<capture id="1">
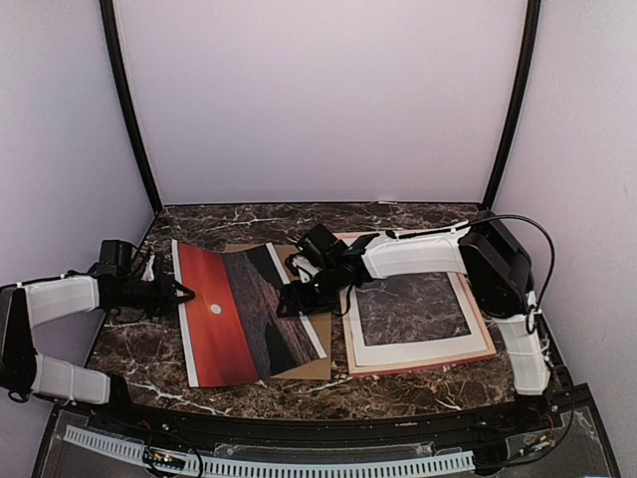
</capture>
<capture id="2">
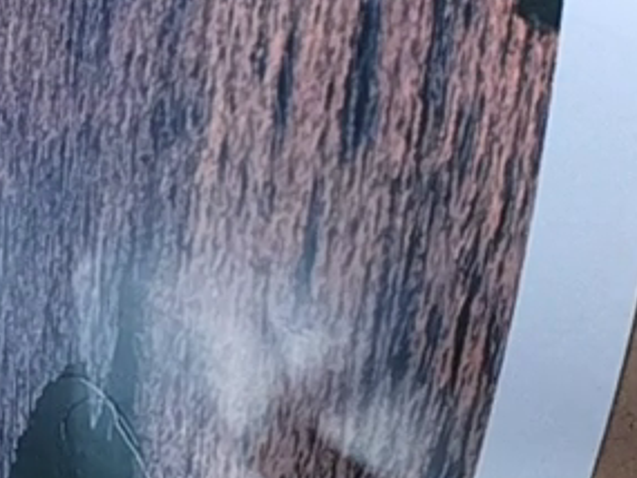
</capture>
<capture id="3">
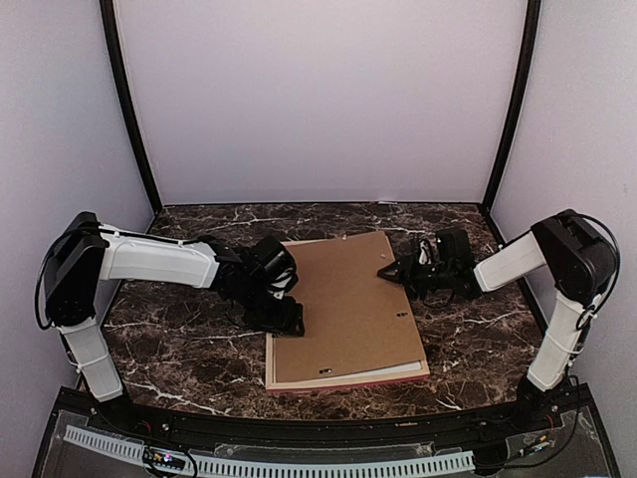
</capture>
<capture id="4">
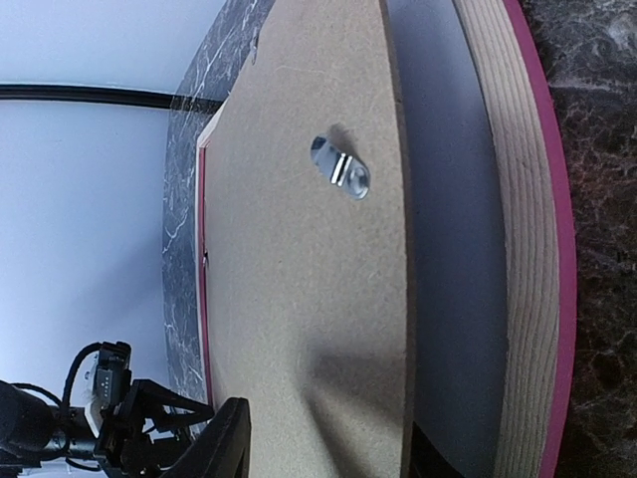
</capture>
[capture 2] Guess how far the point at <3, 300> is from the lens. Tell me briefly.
Approximately 0.14m.
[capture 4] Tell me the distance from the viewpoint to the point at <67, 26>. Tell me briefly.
Maybe 0.41m.
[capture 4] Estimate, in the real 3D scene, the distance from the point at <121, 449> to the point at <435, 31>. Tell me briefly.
Close to 0.36m.
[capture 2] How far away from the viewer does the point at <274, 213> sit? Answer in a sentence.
The point at <274, 213> sits about 0.11m away.
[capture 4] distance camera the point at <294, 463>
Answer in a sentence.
The camera is 0.13m from the point at <294, 463>.
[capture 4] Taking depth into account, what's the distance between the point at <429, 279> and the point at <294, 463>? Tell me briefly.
About 0.10m apart.
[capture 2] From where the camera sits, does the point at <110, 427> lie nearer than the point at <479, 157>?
no
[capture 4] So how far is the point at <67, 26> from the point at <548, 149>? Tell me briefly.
Estimated: 0.68m.
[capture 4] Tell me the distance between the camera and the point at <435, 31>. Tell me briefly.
0.11m from the camera.
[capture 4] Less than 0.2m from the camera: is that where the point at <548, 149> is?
yes
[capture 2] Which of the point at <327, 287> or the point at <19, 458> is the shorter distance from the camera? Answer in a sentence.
The point at <327, 287> is nearer.
